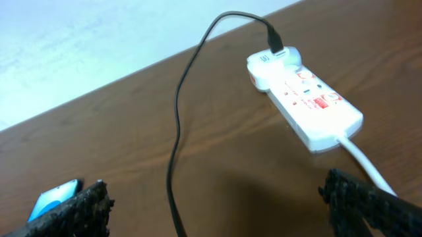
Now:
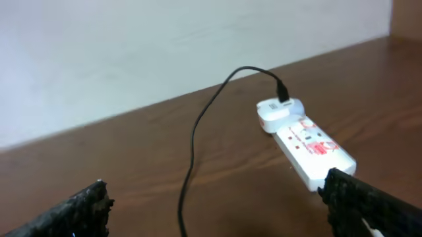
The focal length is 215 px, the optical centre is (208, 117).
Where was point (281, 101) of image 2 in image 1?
[273, 52]
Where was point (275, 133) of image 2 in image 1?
[268, 90]
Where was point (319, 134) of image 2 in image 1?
[319, 86]
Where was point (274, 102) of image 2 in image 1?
[266, 53]
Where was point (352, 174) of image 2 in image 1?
[358, 128]
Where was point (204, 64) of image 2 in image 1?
[185, 19]
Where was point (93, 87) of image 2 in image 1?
[65, 60]
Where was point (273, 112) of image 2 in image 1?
[265, 65]
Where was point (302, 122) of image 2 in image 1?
[299, 73]
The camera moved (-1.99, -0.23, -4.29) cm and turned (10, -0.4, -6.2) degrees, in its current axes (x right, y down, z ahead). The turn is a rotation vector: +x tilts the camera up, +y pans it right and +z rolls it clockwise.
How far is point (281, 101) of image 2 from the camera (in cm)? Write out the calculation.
Match in image 1: (273, 52)
Lens distortion: small
Without the rotation = (273, 52) rotated by (-10, 0.4, 6.2) degrees = (277, 98)
Parallax in x = 277 - 281 = -4 px, too small to triangulate
Estimated depth ≈ 34.3 cm
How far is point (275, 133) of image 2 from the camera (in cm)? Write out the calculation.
Match in image 1: (268, 90)
Lens distortion: small
Without the rotation = (268, 90) rotated by (-10, 0.4, 6.2) degrees = (270, 134)
Parallax in x = 270 - 275 = -5 px, too small to triangulate
Estimated depth ≈ 35.2 cm
